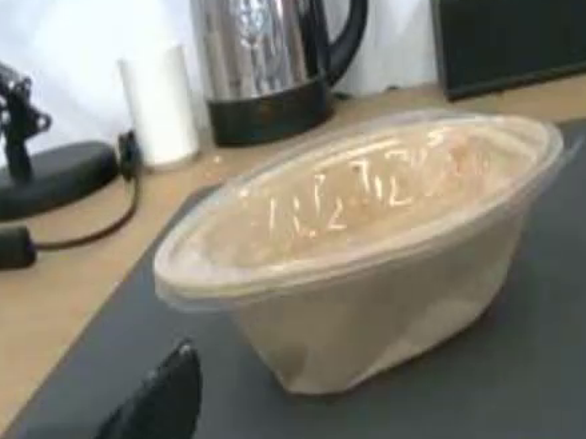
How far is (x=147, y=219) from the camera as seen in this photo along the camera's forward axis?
2.120 feet

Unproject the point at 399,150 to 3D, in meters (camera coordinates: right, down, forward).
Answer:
(0.064, -0.031, 0.382)

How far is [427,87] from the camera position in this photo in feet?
2.776

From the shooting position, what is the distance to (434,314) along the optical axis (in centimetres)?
30.3

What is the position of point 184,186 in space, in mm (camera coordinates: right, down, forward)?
(-109, -25, 714)

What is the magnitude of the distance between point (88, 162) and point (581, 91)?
54.3 cm

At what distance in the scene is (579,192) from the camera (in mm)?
434

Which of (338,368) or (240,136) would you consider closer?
(338,368)

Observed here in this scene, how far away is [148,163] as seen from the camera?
2.583 feet

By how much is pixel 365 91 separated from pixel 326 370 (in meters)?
0.623

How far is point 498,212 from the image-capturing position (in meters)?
0.270

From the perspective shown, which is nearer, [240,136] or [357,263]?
[357,263]

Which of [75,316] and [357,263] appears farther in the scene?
[75,316]

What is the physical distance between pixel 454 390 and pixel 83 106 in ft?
2.596

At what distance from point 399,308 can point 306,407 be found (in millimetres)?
61

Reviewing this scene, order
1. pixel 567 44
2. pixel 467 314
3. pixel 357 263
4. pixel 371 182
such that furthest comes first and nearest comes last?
pixel 567 44
pixel 371 182
pixel 467 314
pixel 357 263

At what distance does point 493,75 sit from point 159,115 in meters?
0.378

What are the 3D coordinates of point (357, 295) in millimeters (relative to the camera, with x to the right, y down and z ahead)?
(28, 24, 276)

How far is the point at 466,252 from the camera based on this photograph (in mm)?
286

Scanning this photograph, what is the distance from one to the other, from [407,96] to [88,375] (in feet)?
1.739

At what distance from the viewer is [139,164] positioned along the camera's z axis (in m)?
0.819

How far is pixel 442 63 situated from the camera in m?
0.754

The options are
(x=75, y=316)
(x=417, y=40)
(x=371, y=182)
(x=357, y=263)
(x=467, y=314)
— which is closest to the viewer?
(x=357, y=263)
